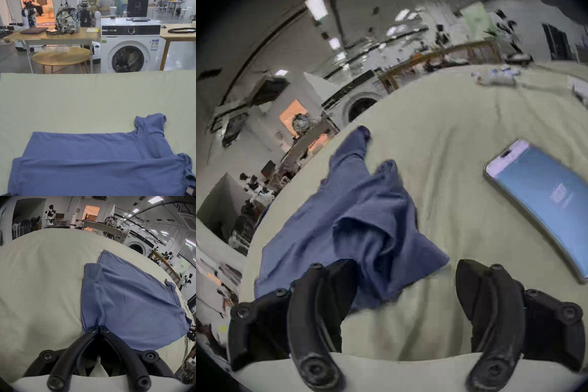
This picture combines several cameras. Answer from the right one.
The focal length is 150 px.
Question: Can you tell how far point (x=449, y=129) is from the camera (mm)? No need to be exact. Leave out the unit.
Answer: 210

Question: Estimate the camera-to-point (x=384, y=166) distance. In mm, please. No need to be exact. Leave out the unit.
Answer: 208

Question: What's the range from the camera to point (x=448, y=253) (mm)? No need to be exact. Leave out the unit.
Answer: 111

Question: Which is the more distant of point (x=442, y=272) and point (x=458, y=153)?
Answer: point (x=458, y=153)

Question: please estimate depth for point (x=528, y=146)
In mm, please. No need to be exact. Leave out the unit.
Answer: 105

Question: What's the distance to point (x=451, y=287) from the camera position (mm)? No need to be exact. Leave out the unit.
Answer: 92

